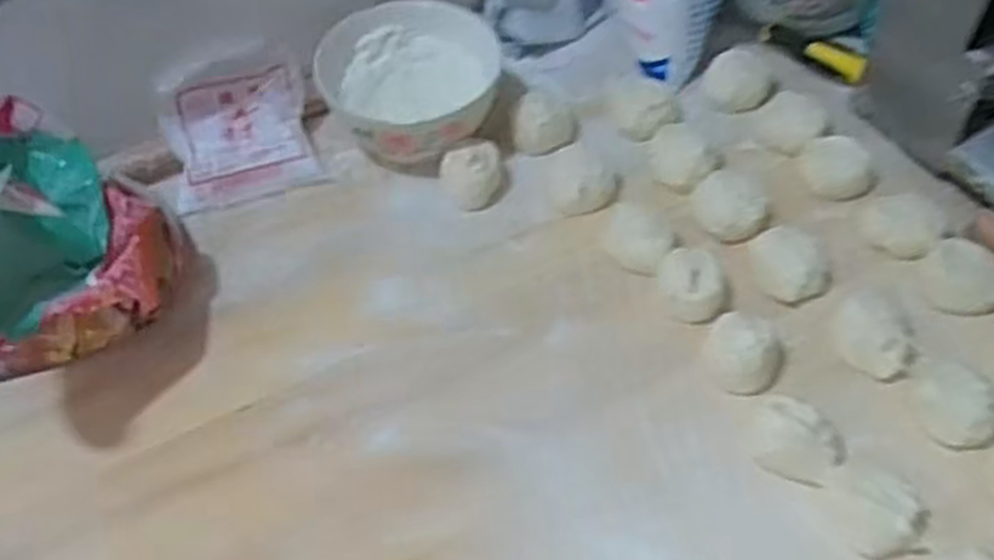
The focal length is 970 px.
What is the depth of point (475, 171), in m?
0.70
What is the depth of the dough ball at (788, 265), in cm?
66.9
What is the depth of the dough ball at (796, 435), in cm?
58.3
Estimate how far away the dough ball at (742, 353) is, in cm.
61.9
